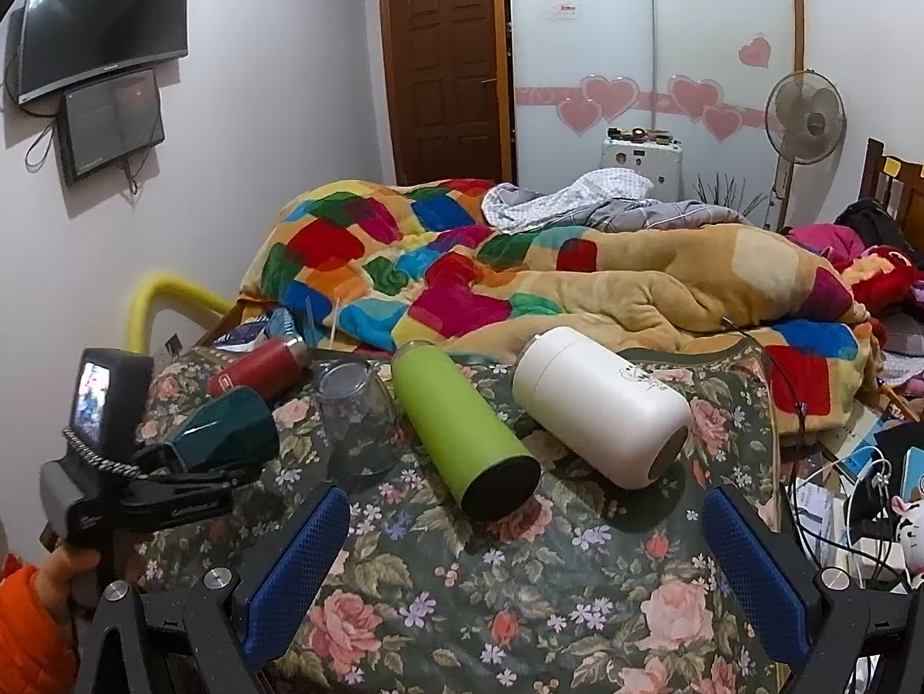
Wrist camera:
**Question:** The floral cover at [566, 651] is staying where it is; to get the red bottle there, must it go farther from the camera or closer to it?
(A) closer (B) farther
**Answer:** A

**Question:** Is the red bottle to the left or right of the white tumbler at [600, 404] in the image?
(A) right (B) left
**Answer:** B

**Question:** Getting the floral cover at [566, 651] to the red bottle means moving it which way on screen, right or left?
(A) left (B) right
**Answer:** A

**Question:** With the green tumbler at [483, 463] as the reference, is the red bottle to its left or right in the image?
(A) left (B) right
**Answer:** A

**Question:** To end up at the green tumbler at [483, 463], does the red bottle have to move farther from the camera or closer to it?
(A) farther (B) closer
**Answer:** B

